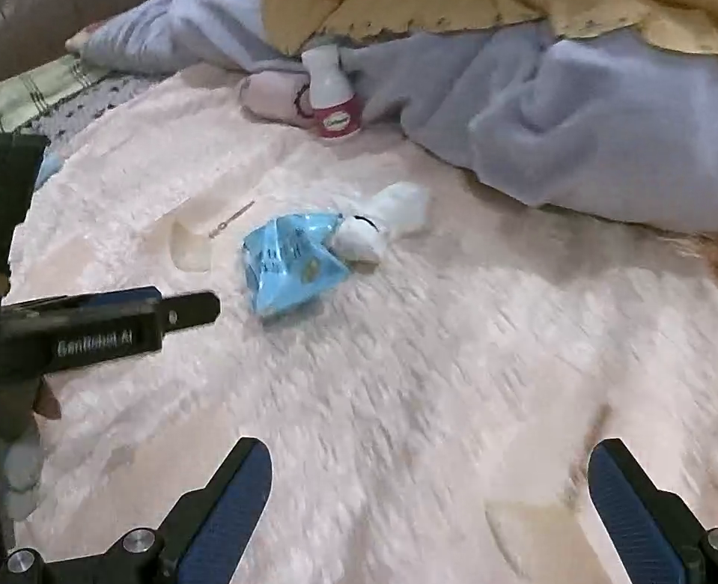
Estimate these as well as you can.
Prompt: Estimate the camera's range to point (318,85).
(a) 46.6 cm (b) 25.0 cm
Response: a

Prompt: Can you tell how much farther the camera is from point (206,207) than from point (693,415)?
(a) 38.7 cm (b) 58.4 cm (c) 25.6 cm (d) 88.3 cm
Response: c

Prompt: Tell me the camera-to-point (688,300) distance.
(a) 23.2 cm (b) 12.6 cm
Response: a

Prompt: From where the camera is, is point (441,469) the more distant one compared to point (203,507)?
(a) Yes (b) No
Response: a

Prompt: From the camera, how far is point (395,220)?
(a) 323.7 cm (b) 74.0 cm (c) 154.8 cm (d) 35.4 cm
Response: d

